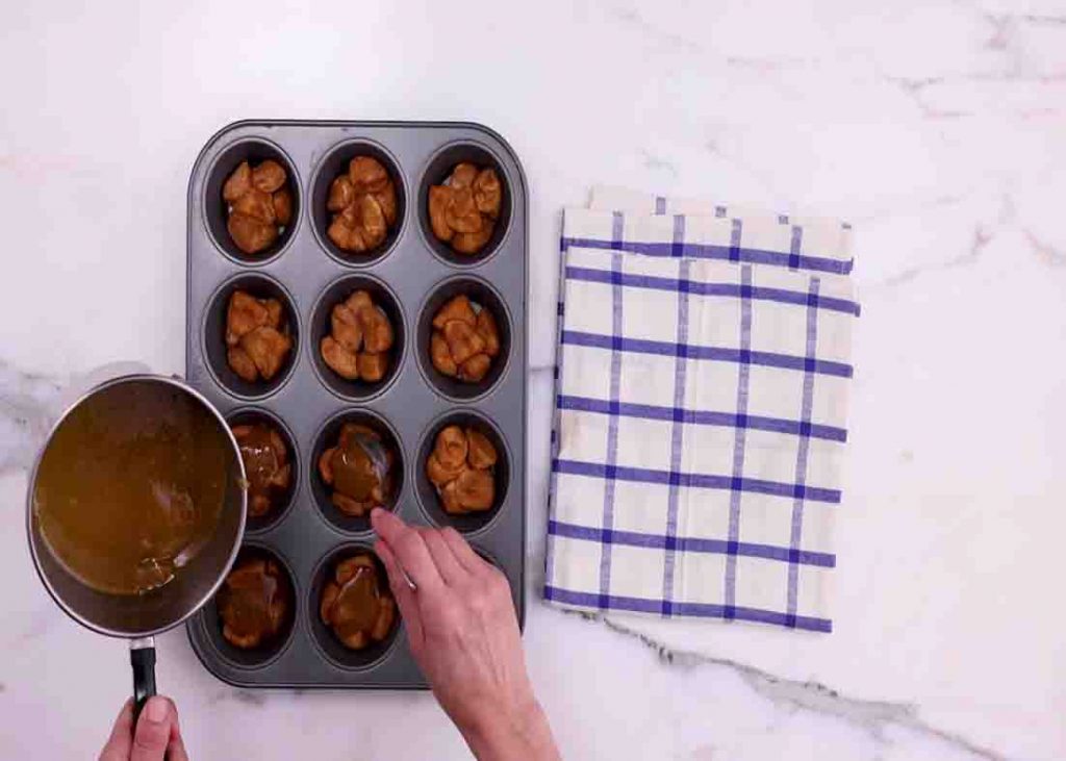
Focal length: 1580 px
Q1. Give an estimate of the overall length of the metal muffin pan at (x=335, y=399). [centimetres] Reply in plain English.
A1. It measures roughly 34.0cm.

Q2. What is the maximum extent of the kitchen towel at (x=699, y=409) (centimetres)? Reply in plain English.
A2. 26.2cm, roughly.

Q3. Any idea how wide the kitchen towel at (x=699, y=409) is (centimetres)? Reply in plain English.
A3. Somewhere near 18.3cm.

